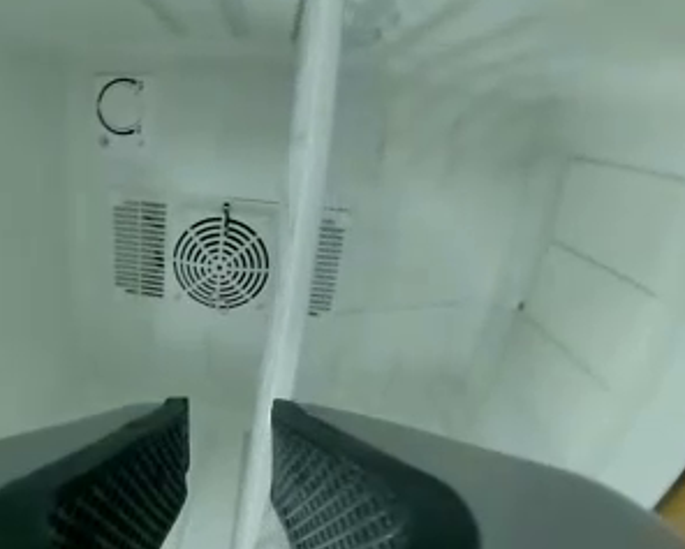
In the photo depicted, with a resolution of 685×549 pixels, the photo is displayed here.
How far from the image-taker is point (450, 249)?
0.998 feet

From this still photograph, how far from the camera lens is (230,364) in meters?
0.309

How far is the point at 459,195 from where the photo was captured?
0.288m

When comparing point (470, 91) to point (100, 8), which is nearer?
point (100, 8)

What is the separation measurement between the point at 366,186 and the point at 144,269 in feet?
0.646

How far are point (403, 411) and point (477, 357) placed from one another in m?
0.086

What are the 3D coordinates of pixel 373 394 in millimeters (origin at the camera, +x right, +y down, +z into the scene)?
(33, 115, 346)

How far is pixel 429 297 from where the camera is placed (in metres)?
0.318

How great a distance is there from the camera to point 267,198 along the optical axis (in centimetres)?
25.8

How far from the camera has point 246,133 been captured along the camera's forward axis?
237 millimetres

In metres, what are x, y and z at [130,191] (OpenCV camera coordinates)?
(-0.165, -0.065, 0.236)

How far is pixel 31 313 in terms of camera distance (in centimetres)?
20.3

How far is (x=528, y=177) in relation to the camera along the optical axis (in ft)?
0.920

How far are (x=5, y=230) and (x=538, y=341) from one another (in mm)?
407

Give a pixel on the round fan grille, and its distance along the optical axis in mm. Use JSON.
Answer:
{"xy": [223, 255], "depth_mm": 267}

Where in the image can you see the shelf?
(299,218)

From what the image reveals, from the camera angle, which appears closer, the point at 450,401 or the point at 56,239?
the point at 56,239

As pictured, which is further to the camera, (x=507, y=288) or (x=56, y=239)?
(x=507, y=288)
